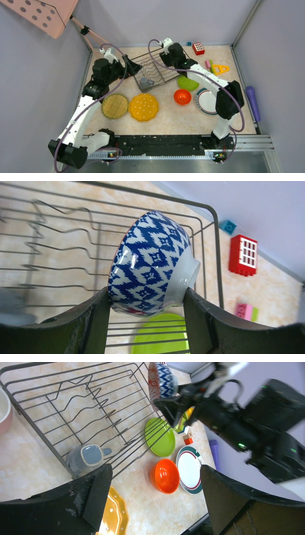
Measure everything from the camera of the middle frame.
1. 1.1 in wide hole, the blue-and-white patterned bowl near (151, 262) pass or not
no
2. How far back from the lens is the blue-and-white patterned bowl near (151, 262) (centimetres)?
11.3 cm
